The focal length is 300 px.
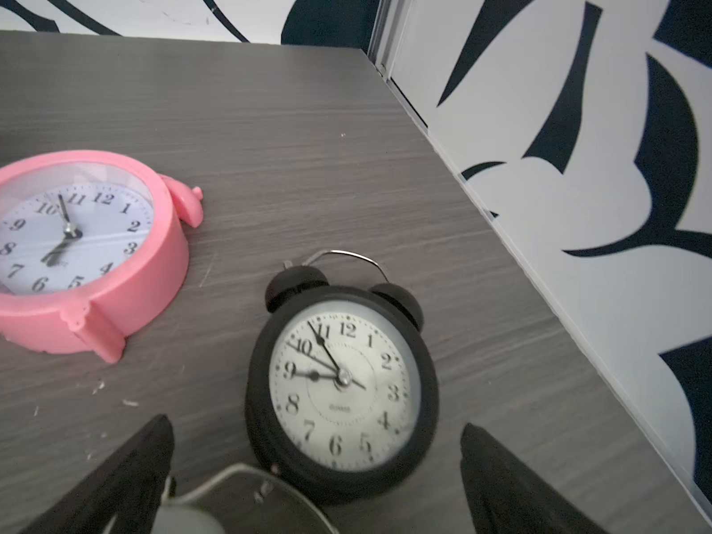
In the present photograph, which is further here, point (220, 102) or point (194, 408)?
point (220, 102)

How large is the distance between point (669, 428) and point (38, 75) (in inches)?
23.45

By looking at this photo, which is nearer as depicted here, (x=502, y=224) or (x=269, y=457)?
(x=269, y=457)

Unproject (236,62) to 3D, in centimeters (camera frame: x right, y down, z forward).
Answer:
(-14.7, -23.3, 35.2)

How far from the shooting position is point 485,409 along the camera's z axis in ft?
0.621

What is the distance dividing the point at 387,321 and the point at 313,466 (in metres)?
0.065

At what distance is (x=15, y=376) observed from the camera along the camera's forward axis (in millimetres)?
131

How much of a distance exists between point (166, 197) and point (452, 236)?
21.7 centimetres

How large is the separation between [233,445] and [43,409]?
0.093 m

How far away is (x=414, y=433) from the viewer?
4.78 inches

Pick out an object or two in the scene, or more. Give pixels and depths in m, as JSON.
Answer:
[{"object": "table", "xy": [328, 138], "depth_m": 0.302}]

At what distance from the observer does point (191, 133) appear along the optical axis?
0.846 ft

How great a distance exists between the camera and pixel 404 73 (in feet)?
1.522

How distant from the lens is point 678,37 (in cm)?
22.7

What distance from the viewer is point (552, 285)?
306 millimetres

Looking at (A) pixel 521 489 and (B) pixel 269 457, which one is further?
(B) pixel 269 457

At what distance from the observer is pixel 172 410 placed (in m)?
0.143

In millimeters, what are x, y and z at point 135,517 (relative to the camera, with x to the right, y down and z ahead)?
(-57, 60, 70)
